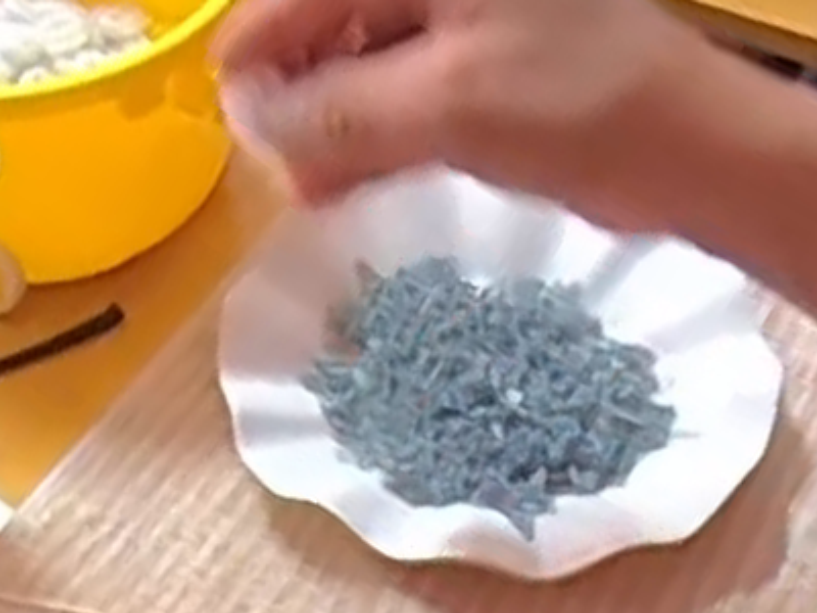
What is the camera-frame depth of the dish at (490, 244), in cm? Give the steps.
Opposite edges: (216, 366), (781, 366)
Physical size parallel to the image plane ≈ 19.5 cm
Apparent size = 781 - 216 = 565 px
Focal length ≈ 1490 px
Depth = focal length × physical size / apparent size = 1490 × 19.5 / 565 = 51.4 cm
